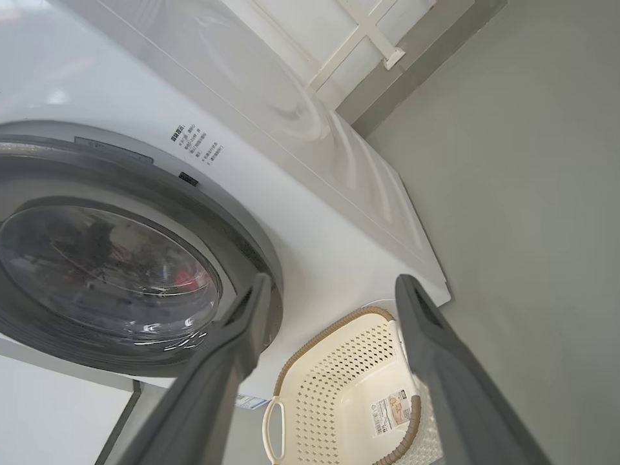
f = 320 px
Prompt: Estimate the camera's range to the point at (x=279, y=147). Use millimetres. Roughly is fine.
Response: 378 millimeters

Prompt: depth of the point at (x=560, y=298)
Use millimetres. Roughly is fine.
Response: 408 millimeters

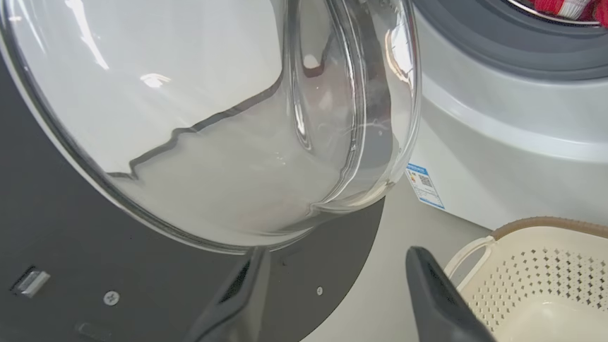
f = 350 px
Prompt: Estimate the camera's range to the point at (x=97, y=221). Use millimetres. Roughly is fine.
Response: 178 millimeters

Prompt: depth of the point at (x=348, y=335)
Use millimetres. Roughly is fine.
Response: 554 millimeters

